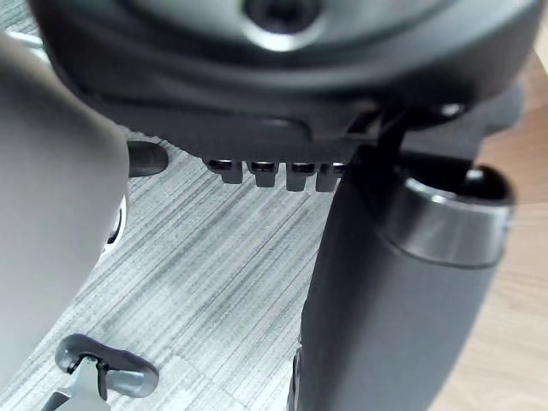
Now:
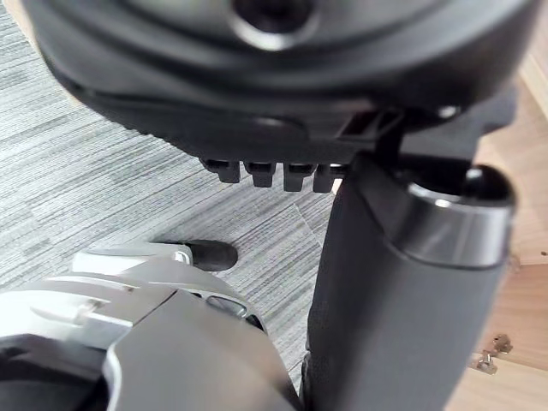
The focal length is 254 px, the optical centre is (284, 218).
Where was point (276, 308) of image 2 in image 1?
[227, 204]
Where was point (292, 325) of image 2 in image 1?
[246, 219]
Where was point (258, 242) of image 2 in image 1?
hidden
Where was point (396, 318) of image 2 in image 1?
moved
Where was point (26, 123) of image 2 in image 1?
out of view
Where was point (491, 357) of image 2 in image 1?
hidden
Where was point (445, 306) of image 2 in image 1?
moved
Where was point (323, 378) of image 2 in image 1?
on the gripper
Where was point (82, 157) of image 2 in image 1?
out of view
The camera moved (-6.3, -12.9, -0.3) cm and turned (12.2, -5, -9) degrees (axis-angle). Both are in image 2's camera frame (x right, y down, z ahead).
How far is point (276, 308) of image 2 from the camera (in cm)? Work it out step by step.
Same point in image 1: (227, 204)
Lens distortion: small
Corrected for the turn = (227, 204) rotated by (-12.2, 5, 9) degrees = (248, 251)
Disparity in y = 251 - 308 = -57 px
Pixels from centre = 251 - 218 = 33 px
Depth = (focal length * move down - pixels from centre * move ahead) / disparity = (254 * (-12.9) - 33 * (-0.3)) / (-57) = (-3276.6 - (-9.9)) / (-57) = -3266.7 / (-57) = 57.3 cm
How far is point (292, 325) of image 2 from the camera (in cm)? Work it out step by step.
Same point in image 1: (246, 219)
Lens distortion: small
Corrected for the turn = (246, 219) rotated by (-12.2, 5, 9) degrees = (264, 269)
Disparity in y = 269 - 325 = -56 px
Pixels from centre = 269 - 218 = 51 px
Depth = (focal length * move down - pixels from centre * move ahead) / disparity = (254 * (-12.9) - 51 * (-0.3)) / (-56) = (-3276.6 - (-15.3)) / (-56) = -3261.3 / (-56) = 58.2 cm
